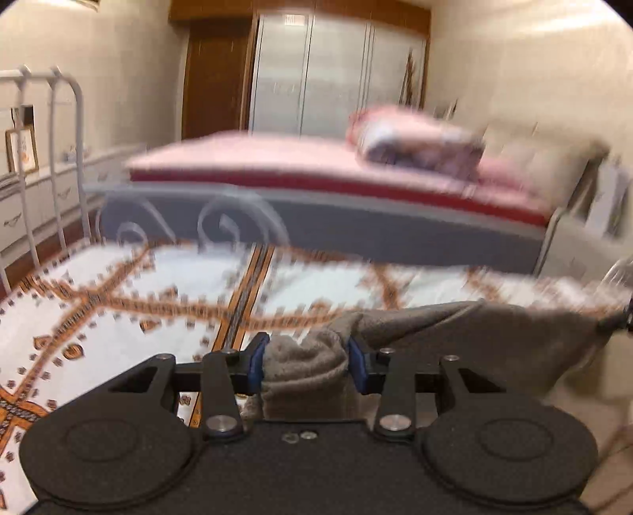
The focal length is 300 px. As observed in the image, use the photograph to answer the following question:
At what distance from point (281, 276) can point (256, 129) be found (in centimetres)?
347.4

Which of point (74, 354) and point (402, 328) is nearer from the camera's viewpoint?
point (402, 328)

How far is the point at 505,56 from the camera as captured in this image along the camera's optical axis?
154.7cm

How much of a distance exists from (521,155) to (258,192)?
1.49 meters

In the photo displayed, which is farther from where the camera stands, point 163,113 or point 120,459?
point 163,113

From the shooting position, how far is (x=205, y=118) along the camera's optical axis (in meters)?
3.50

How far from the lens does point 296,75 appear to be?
3058mm

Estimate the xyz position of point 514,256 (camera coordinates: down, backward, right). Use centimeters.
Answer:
(-5.5, -108.5, 91.1)

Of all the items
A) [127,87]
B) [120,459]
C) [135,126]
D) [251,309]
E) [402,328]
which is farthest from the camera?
[135,126]

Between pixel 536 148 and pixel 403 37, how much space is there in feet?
9.14

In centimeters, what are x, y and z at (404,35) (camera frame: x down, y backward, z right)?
(-299.1, -275.5, 120.9)

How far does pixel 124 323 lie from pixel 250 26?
418.7 cm

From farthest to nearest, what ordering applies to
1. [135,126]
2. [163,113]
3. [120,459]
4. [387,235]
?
[163,113] > [135,126] > [387,235] > [120,459]

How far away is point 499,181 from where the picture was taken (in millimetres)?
1180

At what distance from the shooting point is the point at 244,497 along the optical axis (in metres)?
0.04

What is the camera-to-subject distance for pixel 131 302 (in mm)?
318

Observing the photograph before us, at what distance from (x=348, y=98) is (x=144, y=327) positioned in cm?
368.8

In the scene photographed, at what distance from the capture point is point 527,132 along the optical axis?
131.1 centimetres

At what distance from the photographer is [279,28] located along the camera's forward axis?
274.2 cm

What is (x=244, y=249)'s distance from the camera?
1.562 feet

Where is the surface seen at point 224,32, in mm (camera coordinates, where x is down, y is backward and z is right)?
(-3203, -2932, -1153)

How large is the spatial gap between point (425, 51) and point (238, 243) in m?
3.99

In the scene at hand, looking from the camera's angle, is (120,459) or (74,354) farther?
(74,354)
